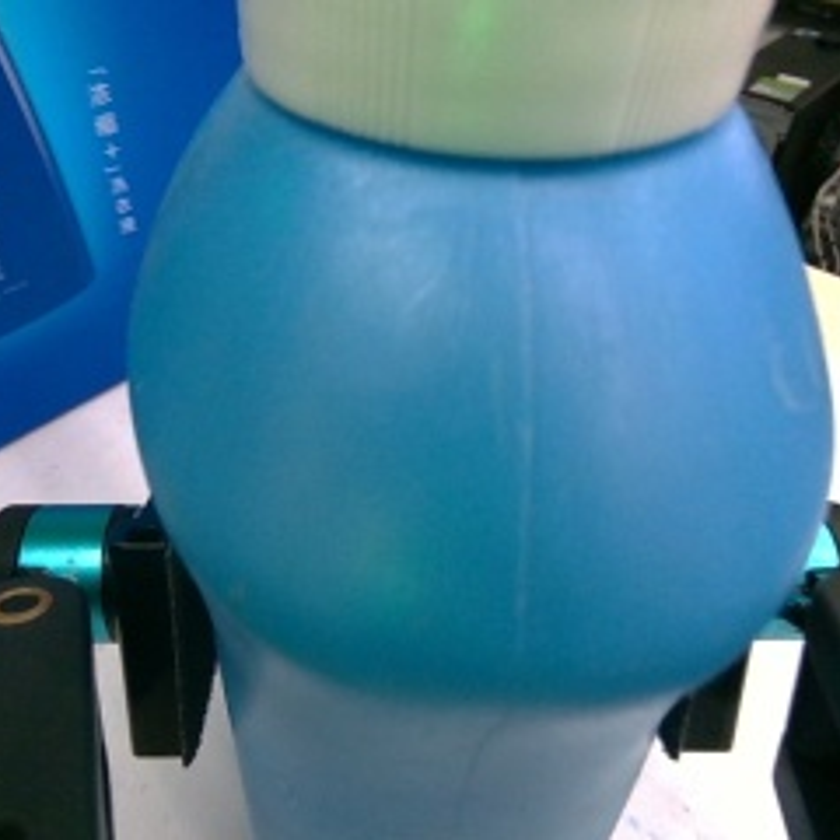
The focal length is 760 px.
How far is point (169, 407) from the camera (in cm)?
6.2
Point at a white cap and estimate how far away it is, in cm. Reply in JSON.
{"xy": [463, 78], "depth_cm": 4.8}
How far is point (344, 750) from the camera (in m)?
0.071
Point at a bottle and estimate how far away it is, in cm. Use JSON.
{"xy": [481, 393], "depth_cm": 5.2}
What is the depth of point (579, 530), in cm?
5.4
